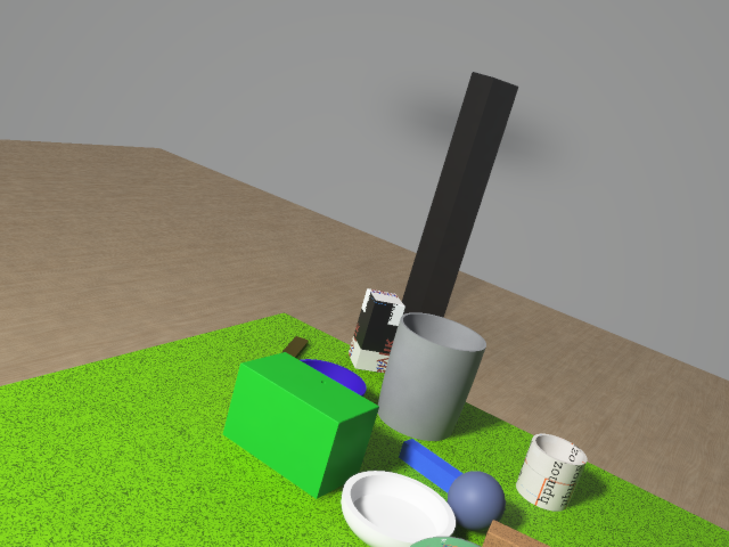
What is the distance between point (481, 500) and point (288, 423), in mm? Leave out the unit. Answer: 139
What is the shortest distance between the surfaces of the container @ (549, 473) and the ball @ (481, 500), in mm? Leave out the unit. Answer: 57
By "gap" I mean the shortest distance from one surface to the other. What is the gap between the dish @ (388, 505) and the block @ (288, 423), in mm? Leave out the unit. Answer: 11
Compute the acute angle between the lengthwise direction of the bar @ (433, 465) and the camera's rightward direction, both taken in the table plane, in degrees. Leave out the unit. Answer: 43
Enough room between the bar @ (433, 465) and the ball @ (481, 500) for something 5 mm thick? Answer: Yes.
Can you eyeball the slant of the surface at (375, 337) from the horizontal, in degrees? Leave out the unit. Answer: 90
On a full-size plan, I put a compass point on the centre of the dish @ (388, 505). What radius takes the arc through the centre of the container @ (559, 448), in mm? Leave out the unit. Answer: 157
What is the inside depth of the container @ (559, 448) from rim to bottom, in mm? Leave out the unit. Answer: 39
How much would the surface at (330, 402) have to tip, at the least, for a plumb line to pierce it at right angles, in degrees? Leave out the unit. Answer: 0
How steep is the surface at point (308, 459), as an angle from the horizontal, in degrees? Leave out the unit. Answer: 90
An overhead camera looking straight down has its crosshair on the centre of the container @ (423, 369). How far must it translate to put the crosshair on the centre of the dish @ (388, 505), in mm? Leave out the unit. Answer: 168
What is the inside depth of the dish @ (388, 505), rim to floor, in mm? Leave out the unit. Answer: 13
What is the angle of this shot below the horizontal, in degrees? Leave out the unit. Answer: 15
